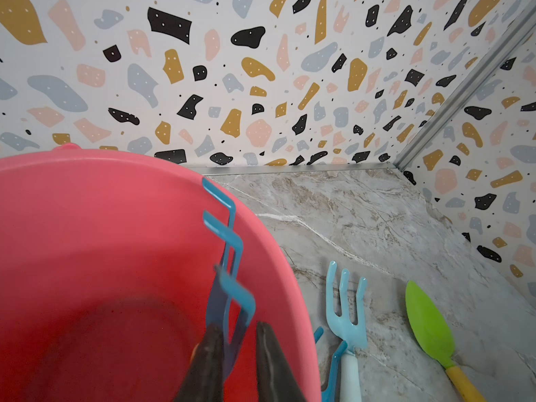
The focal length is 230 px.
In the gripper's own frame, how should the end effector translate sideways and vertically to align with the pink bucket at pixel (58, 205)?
left: 4.6 inches and up: 0.9 inches
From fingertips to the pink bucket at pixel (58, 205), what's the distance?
5.4 inches
